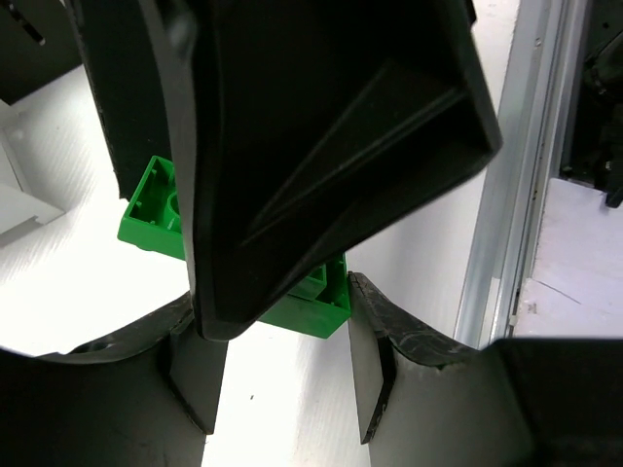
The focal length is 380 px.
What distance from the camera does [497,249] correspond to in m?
0.313

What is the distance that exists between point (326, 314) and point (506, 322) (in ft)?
0.746

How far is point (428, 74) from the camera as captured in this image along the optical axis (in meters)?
0.062

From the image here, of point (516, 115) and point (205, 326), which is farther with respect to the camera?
point (516, 115)

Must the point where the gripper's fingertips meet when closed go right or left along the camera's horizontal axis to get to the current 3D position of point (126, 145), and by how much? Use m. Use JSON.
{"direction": "left", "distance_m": 0.053}

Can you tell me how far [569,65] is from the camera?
13.44 inches

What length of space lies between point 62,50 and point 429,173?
366 millimetres

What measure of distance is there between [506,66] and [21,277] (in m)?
0.454

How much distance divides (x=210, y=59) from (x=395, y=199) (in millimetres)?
47

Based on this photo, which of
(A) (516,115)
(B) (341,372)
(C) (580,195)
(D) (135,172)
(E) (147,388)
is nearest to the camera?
(E) (147,388)

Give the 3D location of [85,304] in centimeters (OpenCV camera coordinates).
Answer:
(-17.2, 5.2, 29.7)

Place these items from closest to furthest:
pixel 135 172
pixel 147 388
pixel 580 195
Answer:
pixel 147 388 < pixel 135 172 < pixel 580 195

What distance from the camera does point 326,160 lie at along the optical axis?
2.70 inches

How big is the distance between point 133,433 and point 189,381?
25mm

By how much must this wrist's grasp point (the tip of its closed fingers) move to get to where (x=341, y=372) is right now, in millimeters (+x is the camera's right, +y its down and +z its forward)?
(33, 85, 138)

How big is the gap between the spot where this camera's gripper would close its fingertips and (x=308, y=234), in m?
0.071

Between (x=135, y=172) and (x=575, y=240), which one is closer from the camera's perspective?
(x=135, y=172)

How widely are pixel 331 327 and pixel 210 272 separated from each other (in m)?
0.076

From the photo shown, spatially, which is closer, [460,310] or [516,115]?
[460,310]

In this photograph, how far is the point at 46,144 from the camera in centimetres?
32.7

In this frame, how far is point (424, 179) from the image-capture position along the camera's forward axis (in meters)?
0.077

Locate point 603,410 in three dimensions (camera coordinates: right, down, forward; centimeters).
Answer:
(2.4, 1.4, 3.0)

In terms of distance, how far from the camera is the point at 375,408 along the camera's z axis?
3.31 inches

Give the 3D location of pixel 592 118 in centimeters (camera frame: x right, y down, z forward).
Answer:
(24.8, -10.2, 32.5)

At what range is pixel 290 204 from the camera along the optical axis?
0.233 ft

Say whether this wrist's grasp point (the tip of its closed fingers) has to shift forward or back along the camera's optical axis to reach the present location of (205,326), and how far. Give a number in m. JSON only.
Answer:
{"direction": "back", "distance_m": 0.060}

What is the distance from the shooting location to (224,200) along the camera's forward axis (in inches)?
2.47
